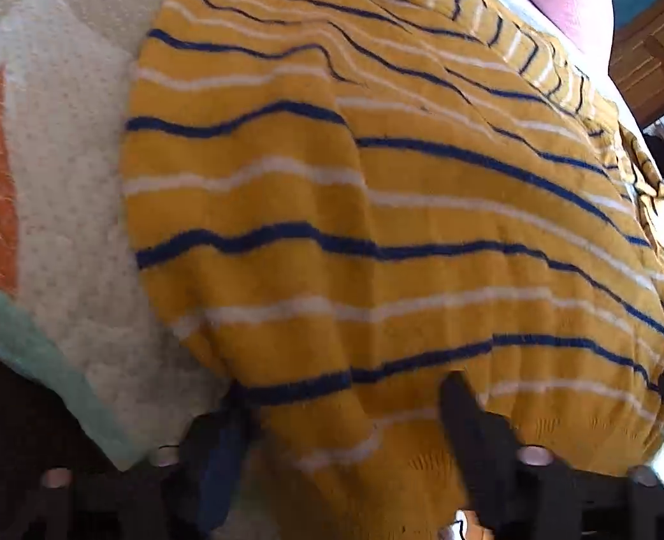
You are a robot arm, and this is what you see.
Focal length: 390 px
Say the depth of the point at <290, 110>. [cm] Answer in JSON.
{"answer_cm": 11.9}
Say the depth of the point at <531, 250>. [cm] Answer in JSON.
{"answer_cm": 15.9}
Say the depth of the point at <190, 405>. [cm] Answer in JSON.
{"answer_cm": 11.3}
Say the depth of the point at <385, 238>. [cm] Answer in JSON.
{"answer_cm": 12.7}
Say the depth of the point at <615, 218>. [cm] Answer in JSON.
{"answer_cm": 21.3}
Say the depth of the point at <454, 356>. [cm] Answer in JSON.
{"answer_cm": 12.9}
